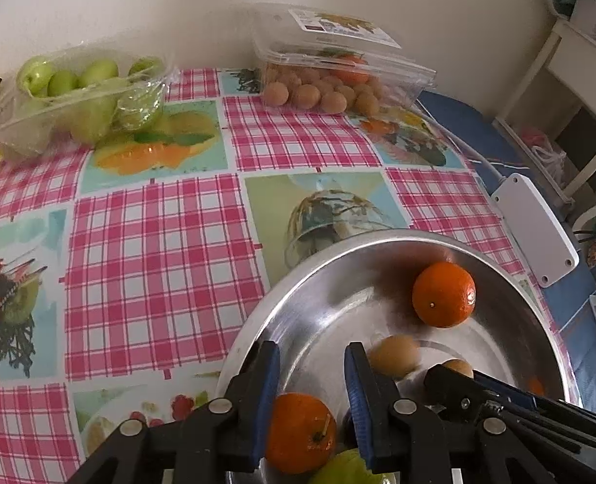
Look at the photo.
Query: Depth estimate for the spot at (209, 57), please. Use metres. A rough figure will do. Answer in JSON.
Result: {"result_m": 0.30}
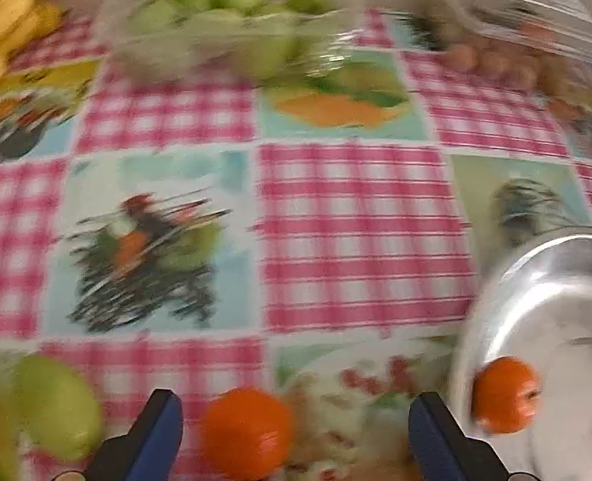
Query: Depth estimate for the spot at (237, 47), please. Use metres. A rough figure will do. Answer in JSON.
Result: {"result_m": 0.27}
